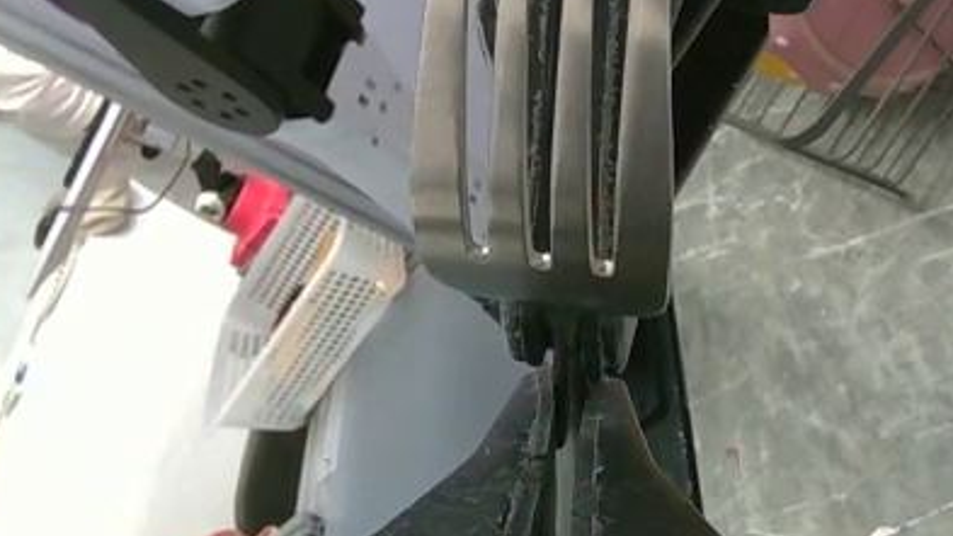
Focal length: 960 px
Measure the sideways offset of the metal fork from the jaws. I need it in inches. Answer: 0.3 left
